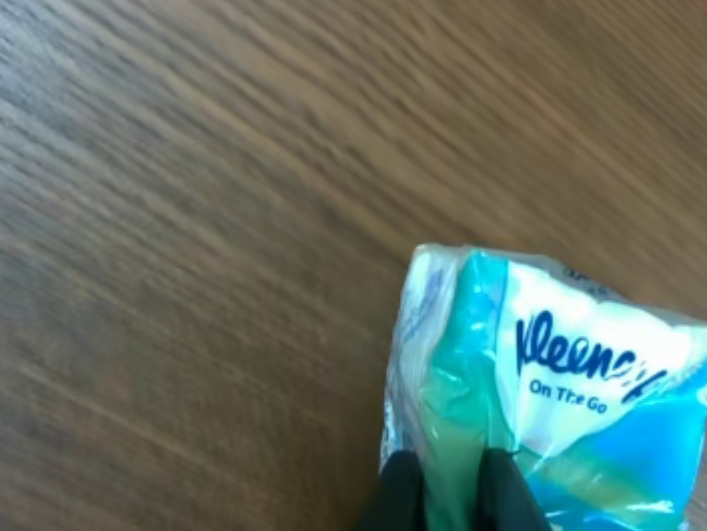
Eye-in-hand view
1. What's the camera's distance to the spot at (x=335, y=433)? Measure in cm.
Around 11.3 cm.
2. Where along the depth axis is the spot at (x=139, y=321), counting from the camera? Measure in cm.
Somewhere near 10.7 cm.
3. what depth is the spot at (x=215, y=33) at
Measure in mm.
It's about 110 mm away.
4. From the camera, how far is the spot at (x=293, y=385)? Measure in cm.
11.1 cm or so.
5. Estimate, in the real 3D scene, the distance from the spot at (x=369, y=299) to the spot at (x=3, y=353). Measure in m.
I get 0.055 m.
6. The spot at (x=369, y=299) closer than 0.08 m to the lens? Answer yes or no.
no
